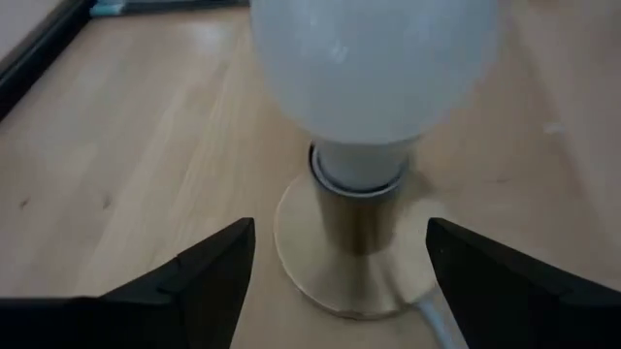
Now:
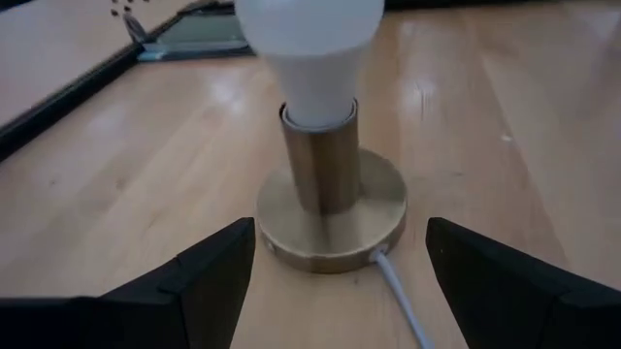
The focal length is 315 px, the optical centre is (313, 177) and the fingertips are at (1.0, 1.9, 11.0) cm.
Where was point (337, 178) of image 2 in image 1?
[377, 231]
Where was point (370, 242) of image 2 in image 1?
[411, 295]
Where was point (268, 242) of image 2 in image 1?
[295, 287]
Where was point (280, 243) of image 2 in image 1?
[309, 292]
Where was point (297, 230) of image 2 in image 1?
[326, 274]
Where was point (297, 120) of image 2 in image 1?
[331, 174]
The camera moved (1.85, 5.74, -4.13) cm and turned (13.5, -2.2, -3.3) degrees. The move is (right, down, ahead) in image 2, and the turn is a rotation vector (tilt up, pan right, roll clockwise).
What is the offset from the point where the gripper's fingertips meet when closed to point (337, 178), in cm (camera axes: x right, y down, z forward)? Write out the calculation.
Match in image 1: (377, 231)
Lens distortion: small
Without the rotation = (377, 231) rotated by (-13.5, 2.2, 3.3) degrees = (389, 317)
Shift in y = 317 − 178 = 139 px
Pixels from centre = 317 − 177 = 140 px
Depth = (focal length × move down − pixels from centre × move ahead) ÷ shift = (315 × 5.74 − 140 × (-4.13)) ÷ 139 = (1808.1 − (-578.2)) ÷ 139 = 2386.3 ÷ 139 = 17.2 cm
Right of the camera = (x − centre x) × depth ÷ focal length = (337 − 313) × 17.2 ÷ 315 = 1.3 cm
Down from the camera = (y − centre y) × depth ÷ focal length = (178 − 177) × 17.2 ÷ 315 = 0.1 cm
From the fingertips = (right, down, depth) − fingertips = (1.3, 0.1, 17.2) − (1.0, 1.9, 11.0) = (0.3, -1.8, 6.2) cm
Between the fingers? no
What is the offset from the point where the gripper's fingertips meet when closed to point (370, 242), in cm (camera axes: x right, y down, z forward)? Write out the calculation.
Match in image 1: (411, 295)
Lens distortion: small
Without the rotation = (411, 295) rotated by (-13.5, 2.2, 3.3) degrees = (428, 399)
Shift in y = 399 − 242 = 157 px
Pixels from centre = 399 − 177 = 222 px
Depth = (focal length × move down − pixels from centre × move ahead) ÷ shift = (315 × 5.74 − 222 × (-4.13)) ÷ 157 = (1808.1 − (-916.86)) ÷ 157 = 2724.96 ÷ 157 = 17.4 cm
Right of the camera = (x − centre x) × depth ÷ focal length = (370 − 313) × 17.4 ÷ 315 = 3.1 cm
Down from the camera = (y − centre y) × depth ÷ focal length = (242 − 177) × 17.4 ÷ 315 = 3.6 cm
From the fingertips = (right, down, depth) − fingertips = (3.1, 3.6, 17.4) − (1.0, 1.9, 11.0) = (2.1, 1.7, 6.4) cm
Between the fingers? no
